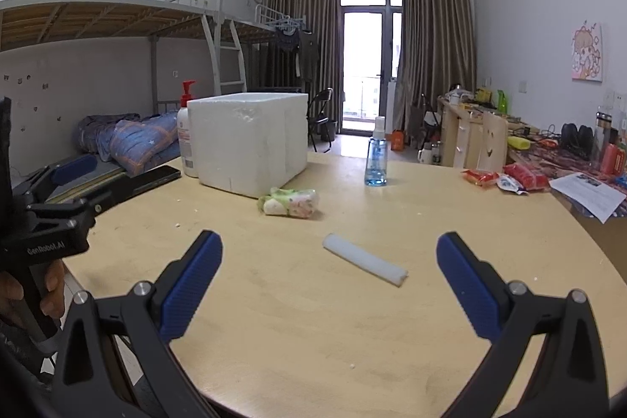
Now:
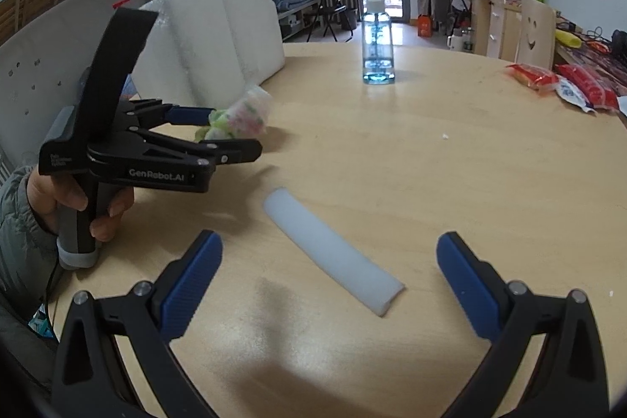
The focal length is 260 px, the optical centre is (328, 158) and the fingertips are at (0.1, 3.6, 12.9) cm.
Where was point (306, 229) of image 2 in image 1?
[352, 251]
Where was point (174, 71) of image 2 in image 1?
[247, 156]
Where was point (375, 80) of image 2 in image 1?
[373, 183]
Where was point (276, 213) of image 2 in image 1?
[332, 245]
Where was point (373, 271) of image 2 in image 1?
[391, 267]
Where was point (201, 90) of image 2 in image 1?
[264, 173]
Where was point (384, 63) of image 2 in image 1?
[380, 173]
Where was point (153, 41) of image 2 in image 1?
[234, 128]
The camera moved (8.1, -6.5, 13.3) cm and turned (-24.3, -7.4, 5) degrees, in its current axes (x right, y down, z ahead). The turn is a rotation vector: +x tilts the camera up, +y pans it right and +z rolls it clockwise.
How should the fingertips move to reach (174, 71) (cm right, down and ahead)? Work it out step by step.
In image 1: (247, 156)
Lens distortion: too large to triangulate
Depth ~ 23.1 cm
Right of the camera ~ -16.5 cm
Down from the camera ~ -9.3 cm
From the fingertips = (right, down, depth) - fingertips = (-16.5, -9.3, 23.1) - (0.1, 3.6, 12.9) = (-16.6, -12.9, 10.2) cm
Is that point where the fingertips would close? no
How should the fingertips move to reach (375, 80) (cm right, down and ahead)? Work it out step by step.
In image 1: (373, 183)
Lens distortion: small
Without the rotation = (373, 183) rotated by (24.3, 7.4, -5) degrees = (410, 62)
Parallax in x = 410 - 375 = 35 px
Pixels from centre = 410 - 328 = 82 px
Depth = (focal length * move right - pixels from centre * move ahead) / parallax = (260 * 8.1 - 82 * 13.3) / 35 = (2106 - 1090.6) / 35 = 1015.4 / 35 = 29.0 cm
Right of the camera ~ 5.5 cm
Down from the camera ~ -9.2 cm
From the fingertips = (right, down, depth) - fingertips = (5.5, -9.2, 29.0) - (0.1, 3.6, 12.9) = (5.4, -12.8, 16.1) cm
Is that point where the fingertips would close? no
